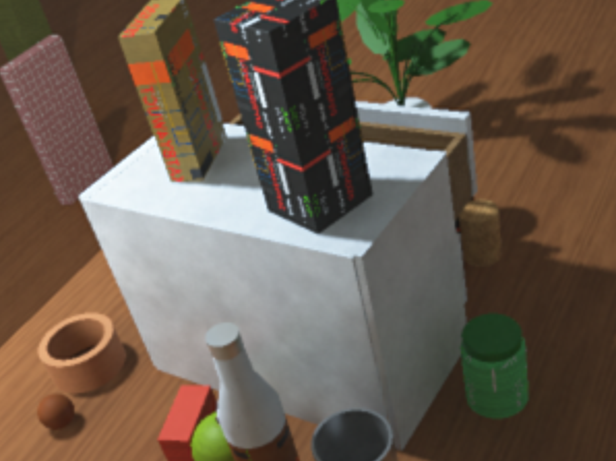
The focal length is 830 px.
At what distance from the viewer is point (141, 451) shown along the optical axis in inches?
36.72

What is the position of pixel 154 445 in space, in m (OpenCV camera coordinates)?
(-0.176, 0.246, 0.936)

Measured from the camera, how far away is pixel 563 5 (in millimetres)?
1684

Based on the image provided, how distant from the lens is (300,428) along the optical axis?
91.1 cm

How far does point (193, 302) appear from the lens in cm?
89.8

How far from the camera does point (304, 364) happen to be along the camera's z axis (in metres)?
0.853

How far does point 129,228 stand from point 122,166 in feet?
0.303

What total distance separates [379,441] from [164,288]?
29.2 centimetres

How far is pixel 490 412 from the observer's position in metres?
0.856

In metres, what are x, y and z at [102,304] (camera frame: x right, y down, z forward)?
(-0.292, 0.107, 1.176)

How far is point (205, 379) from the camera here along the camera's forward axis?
988mm

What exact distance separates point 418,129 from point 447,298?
198 millimetres

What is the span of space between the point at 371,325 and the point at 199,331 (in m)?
0.248

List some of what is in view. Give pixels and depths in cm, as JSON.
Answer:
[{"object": "jar", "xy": [495, 366], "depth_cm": 81.7}, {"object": "bottle", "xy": [255, 426], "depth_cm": 73.9}, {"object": "box", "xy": [174, 87], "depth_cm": 81.7}]

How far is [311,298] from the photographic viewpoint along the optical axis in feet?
2.558
